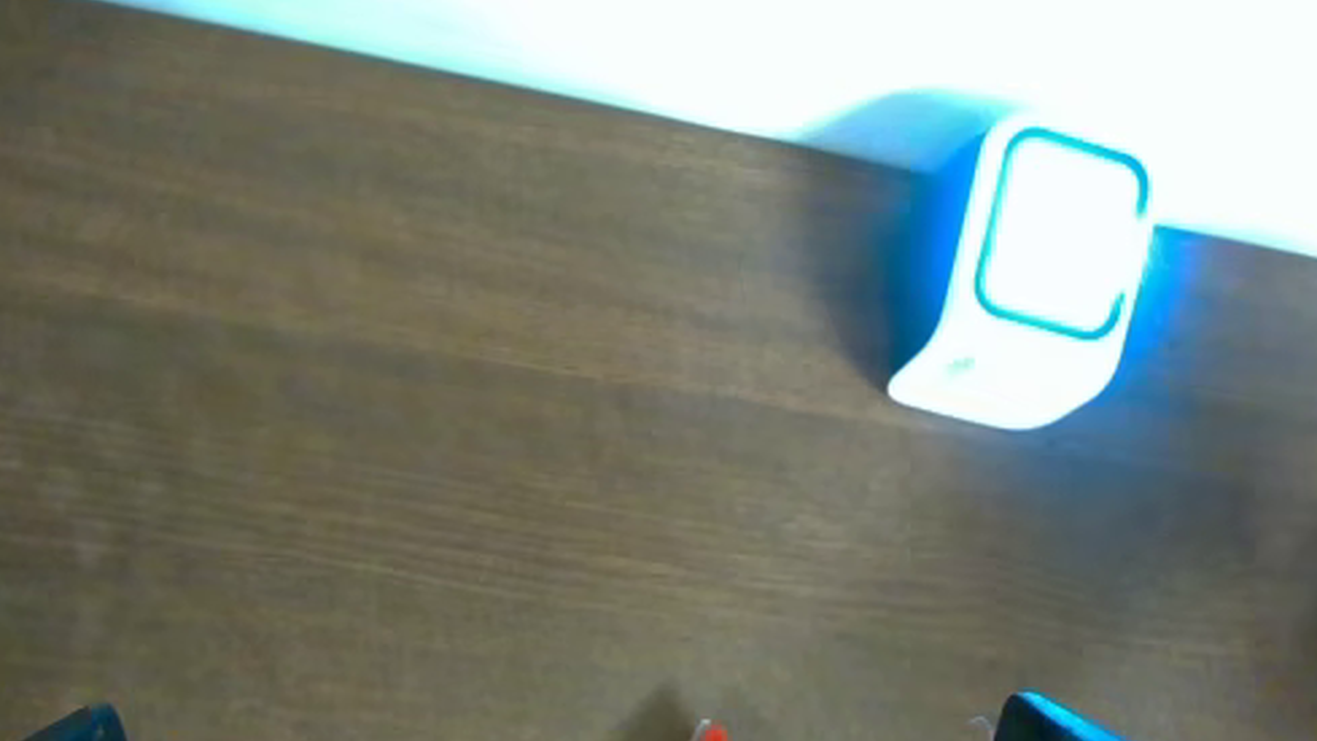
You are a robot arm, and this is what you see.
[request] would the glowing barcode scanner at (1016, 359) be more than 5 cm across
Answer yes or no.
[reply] Yes
